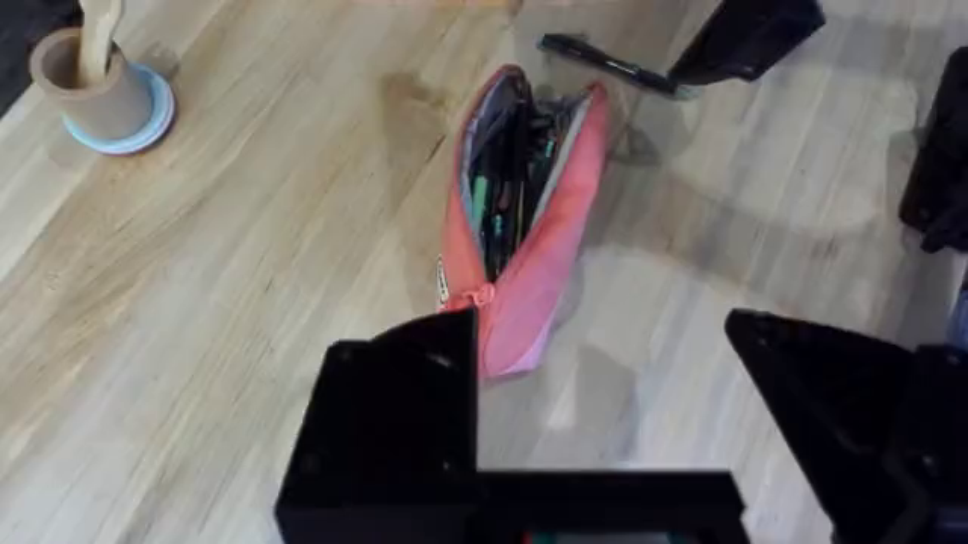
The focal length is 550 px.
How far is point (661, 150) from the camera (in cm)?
48.0
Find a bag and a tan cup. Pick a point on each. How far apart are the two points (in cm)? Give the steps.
Bag: pixel (499, 280), depth ≈ 34.1 cm
Tan cup: pixel (109, 106), depth ≈ 39.8 cm
Gap in the image plane ≈ 30.7 cm
Depth gap = 39.8 - 34.1 = 5.7 cm
Total distance = √(gap in the image plane² + depth gap²) = √(30.7² + 5.7²) = 31.2 cm
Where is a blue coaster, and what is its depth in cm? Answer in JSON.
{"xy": [126, 145], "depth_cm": 43.0}
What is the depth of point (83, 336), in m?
0.406
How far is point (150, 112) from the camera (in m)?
0.438
